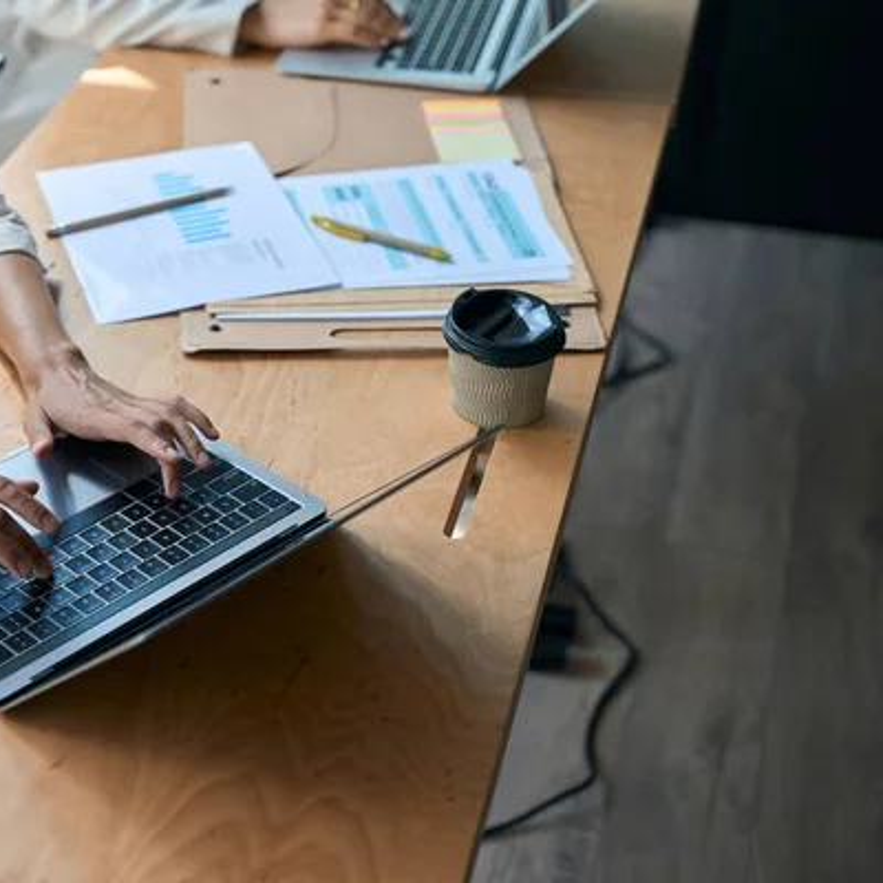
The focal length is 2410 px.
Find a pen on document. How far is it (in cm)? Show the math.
Position in the image: (135, 213)
Opposite edges: (47, 235), (228, 188)
Apparent size = √((228 - 47)² + (235 - 188)²) = 187 px
Physical size ≈ 16.1 cm
Depth = focal length × physical size / apparent size = 2410 × 16.1 / 187 = 207.5 cm
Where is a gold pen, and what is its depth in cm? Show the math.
Position in the image: (378, 239)
Opposite edges: (312, 219), (449, 257)
Apparent size = √((449 - 312)² + (257 - 219)²) = 142 px
Physical size ≈ 12.1 cm
Depth = focal length × physical size / apparent size = 2410 × 12.1 / 142 = 205.4 cm
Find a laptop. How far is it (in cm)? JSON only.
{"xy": [93, 566], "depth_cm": 167.3}
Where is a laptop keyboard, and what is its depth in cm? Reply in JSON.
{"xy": [96, 568], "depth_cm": 167.0}
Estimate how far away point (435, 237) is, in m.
2.04
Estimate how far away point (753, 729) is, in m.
2.57
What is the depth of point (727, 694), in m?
2.61
